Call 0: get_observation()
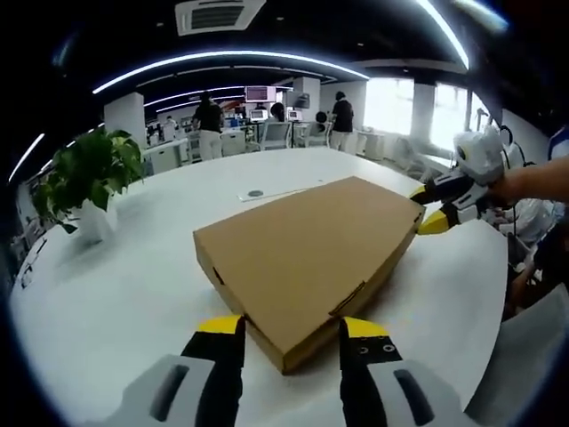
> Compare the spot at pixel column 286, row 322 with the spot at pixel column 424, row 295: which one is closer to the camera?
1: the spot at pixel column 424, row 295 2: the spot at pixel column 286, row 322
2
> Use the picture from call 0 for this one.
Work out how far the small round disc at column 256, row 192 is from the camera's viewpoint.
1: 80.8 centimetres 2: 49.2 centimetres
2
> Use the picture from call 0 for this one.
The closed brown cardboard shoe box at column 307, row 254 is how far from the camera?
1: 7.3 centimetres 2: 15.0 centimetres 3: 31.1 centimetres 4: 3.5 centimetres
2
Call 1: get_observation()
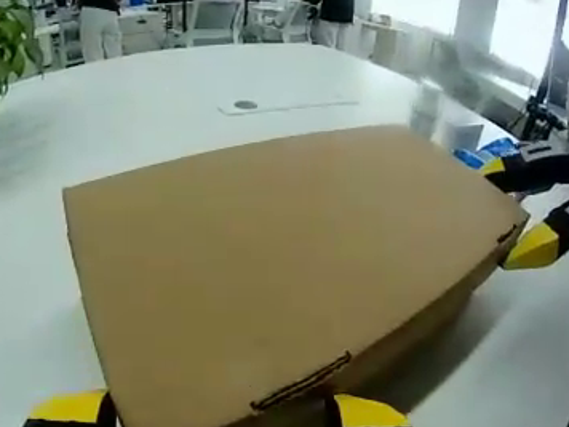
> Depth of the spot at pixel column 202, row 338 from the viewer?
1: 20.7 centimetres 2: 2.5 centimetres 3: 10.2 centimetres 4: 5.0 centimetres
3
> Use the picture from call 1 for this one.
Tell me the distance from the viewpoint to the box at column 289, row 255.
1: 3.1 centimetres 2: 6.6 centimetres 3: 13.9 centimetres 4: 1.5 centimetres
3
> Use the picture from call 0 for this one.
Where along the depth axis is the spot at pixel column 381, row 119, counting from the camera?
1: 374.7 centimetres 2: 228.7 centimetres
1
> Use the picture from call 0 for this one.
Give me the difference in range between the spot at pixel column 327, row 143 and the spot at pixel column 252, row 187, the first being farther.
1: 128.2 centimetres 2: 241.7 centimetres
2
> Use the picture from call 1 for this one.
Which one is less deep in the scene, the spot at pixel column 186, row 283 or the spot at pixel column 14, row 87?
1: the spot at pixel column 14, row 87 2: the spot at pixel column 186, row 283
2
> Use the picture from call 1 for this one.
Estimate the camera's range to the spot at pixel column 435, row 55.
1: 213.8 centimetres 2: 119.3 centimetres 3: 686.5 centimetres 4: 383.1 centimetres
4
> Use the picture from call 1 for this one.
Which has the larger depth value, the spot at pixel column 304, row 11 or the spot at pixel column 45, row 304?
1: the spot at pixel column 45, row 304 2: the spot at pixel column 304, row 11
2
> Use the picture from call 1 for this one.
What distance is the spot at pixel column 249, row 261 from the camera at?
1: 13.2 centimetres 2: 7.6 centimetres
1
